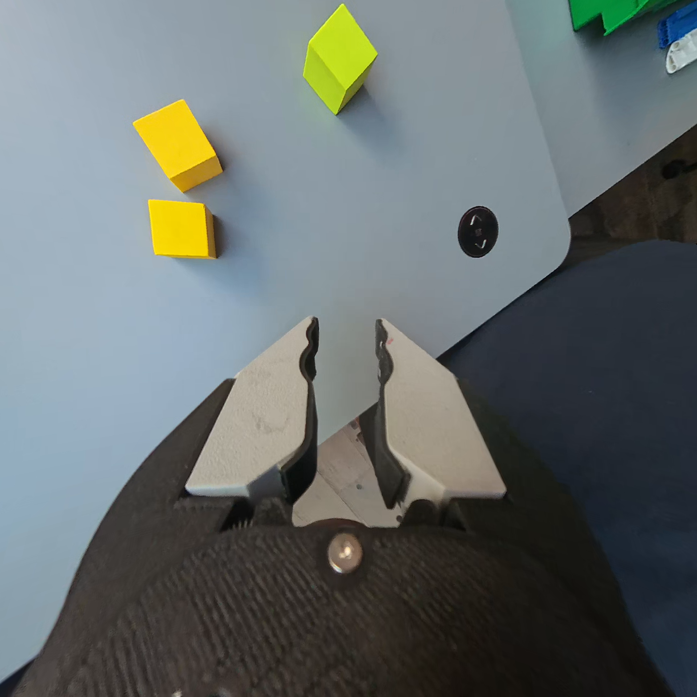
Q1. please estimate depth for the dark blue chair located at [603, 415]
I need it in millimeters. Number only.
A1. 153

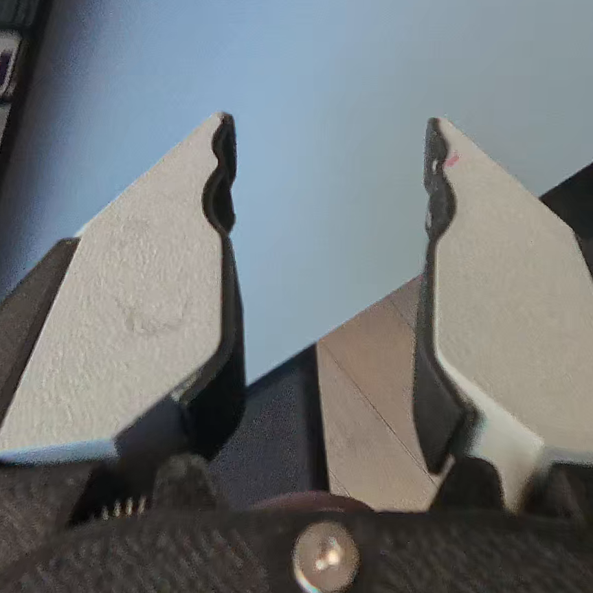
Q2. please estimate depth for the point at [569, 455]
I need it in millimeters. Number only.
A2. 66

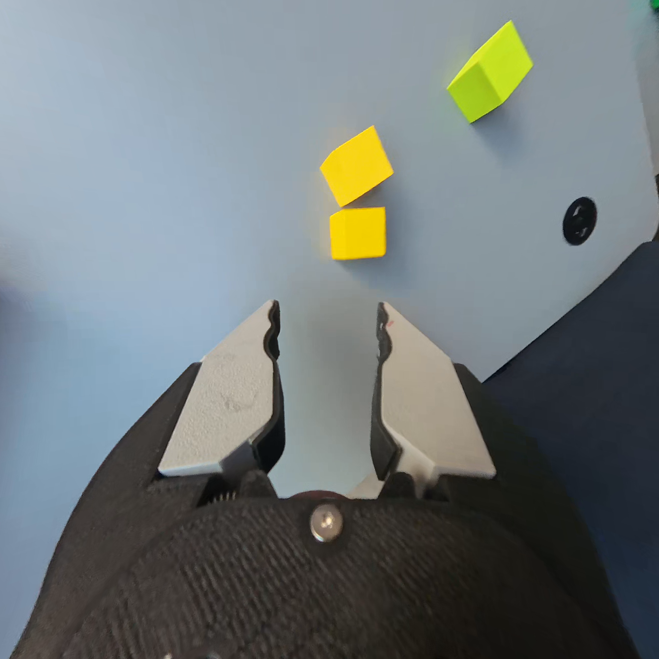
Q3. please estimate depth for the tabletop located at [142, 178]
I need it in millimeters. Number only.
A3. 140

